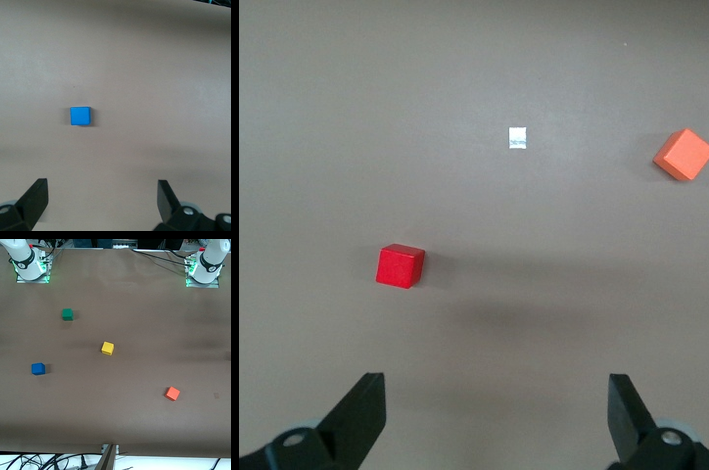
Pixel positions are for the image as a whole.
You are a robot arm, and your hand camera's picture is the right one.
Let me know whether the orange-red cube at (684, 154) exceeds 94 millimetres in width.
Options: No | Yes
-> No
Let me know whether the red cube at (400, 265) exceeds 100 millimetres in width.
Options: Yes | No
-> No
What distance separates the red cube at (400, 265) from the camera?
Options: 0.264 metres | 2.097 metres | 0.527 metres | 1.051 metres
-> 0.527 metres
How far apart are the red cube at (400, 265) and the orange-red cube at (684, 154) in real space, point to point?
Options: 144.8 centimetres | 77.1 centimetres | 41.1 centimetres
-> 41.1 centimetres
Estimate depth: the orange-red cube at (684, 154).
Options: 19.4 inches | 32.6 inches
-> 19.4 inches
